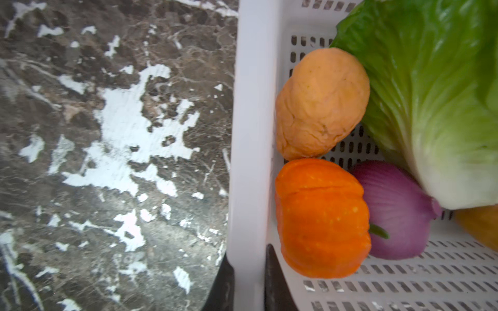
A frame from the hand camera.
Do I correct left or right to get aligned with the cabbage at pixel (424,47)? Right.
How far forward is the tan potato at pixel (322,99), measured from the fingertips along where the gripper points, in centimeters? 3 cm.
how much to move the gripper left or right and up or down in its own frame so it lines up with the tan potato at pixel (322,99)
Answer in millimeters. Right: 39 mm / up: 71 mm.
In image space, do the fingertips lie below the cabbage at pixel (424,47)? Yes.
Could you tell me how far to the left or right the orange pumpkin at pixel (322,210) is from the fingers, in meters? Right: 0.04 m.
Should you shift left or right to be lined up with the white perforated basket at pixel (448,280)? Right.
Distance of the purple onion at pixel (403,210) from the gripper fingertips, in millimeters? 100 mm.
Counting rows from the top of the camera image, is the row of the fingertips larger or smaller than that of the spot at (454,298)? Smaller.
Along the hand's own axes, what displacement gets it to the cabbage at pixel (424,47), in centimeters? Right: 8 cm / up: 9 cm / forward: 3 cm.
